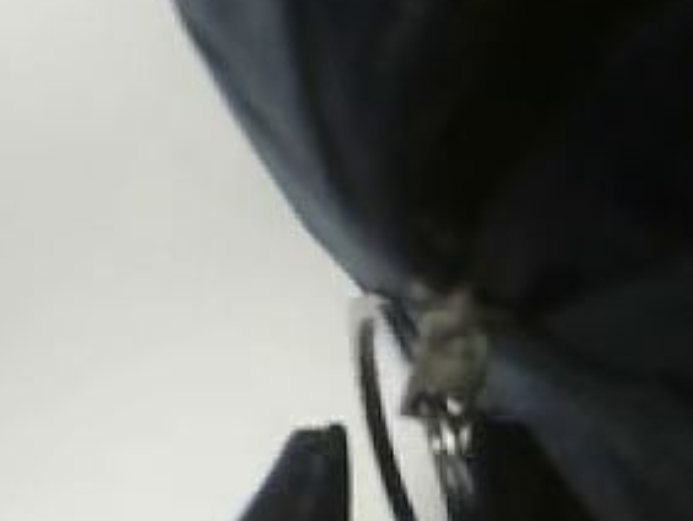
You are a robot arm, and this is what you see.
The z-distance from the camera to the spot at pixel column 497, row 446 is 0.11 metres.
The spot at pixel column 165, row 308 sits 0.19 metres from the camera.
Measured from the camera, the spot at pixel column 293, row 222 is 0.19 metres away.
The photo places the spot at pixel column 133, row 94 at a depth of 0.20 metres.
